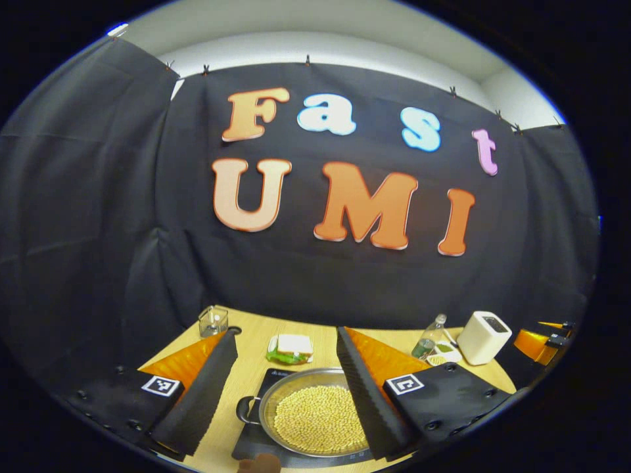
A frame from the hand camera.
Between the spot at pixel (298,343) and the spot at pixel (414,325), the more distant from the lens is the spot at pixel (414,325).
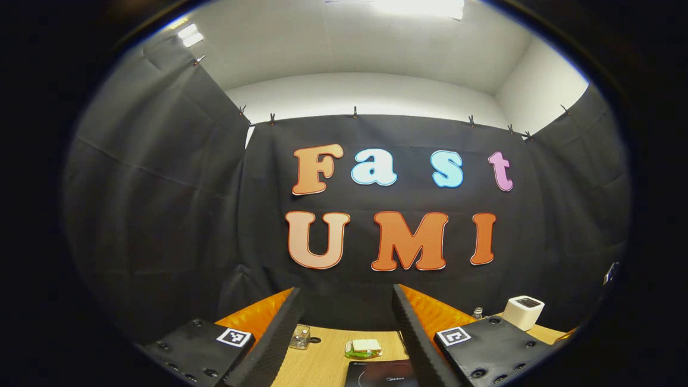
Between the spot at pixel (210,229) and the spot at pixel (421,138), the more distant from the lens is the spot at pixel (421,138).
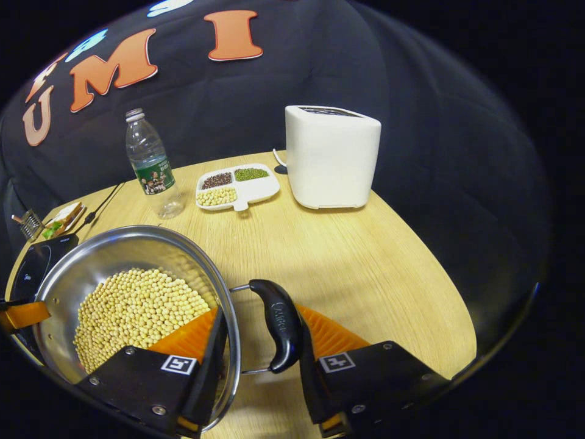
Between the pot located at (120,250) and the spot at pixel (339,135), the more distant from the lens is the spot at pixel (339,135).
